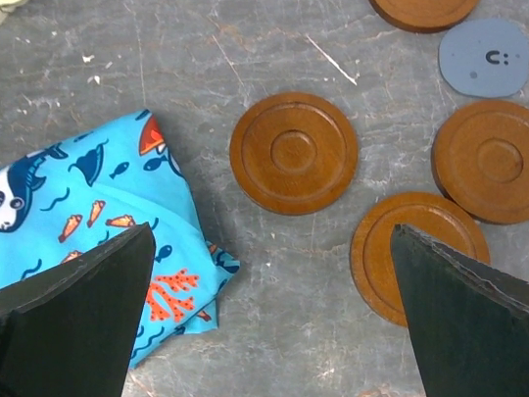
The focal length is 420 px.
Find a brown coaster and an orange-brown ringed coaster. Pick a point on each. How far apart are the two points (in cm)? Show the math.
Brown coaster: at (293, 138), depth ≈ 36.8 cm
Orange-brown ringed coaster: at (498, 149), depth ≈ 36.2 cm
Offset in the image plane ≈ 17.6 cm
Depth offset = 36.8 − 36.2 = 0.6 cm
Total distance = √(offset in the image plane² + depth offset²) = √(17.6² + 0.6²) = 17.6 cm
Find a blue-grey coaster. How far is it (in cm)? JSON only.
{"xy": [483, 46], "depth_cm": 39.1}
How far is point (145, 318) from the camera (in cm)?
30.6
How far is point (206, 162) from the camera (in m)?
0.37
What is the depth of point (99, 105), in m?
0.39
